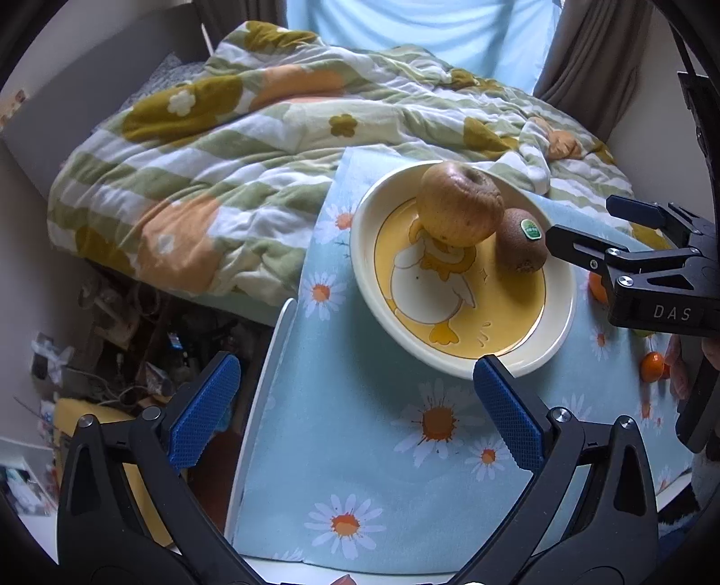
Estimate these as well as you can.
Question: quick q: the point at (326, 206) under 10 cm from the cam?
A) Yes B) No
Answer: B)

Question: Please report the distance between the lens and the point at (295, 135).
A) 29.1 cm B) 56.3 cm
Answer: B)

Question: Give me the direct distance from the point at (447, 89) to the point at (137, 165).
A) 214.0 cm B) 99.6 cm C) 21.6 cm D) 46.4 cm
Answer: B)

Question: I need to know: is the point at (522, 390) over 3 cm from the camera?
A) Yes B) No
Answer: A)

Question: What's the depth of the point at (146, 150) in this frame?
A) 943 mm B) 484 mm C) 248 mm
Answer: B)

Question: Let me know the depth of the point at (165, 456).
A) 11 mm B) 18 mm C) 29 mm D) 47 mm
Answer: D)

